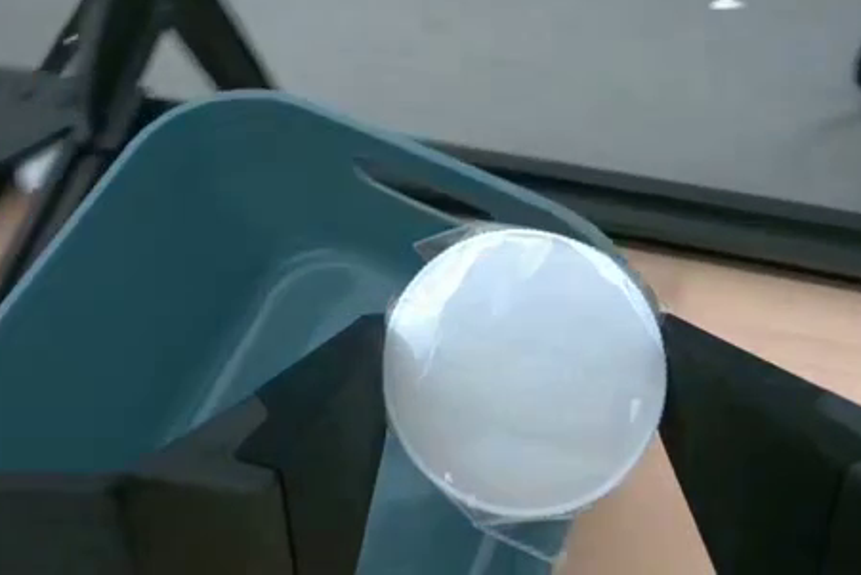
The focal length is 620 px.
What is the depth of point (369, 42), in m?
1.319
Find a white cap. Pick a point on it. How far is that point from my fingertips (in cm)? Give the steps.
Where the fingertips would meet: at (522, 345), depth ≈ 11.0 cm
White cap: at (525, 367), depth ≈ 10.3 cm
Ahead = object depth - fingertip depth = 10.3 - 11.0 = -0.7 cm
Right of the fingertips ≈ 0.0 cm
Down from the fingertips ≈ 0.3 cm
Total distance = √(ahead² + right² + down²) = √((-0.7)² + 0.0² + 0.3²) = 0.8 cm
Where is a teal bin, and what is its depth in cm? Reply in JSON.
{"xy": [233, 243], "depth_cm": 20.6}
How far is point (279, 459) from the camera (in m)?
0.060
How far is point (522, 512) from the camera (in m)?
0.097
